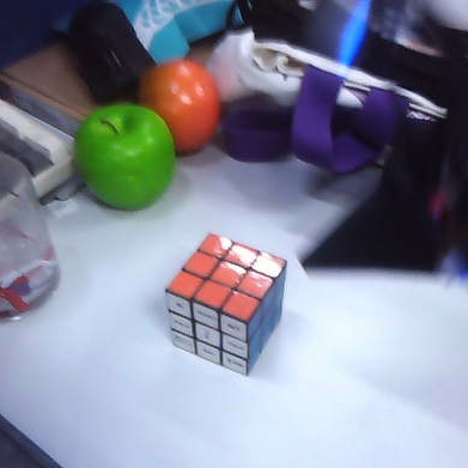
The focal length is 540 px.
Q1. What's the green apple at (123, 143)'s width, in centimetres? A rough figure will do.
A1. 8 cm.

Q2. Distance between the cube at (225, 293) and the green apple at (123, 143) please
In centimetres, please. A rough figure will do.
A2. 17 cm.

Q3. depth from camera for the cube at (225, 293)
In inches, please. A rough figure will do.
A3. 13 in.

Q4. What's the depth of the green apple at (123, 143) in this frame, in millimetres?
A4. 420 mm.

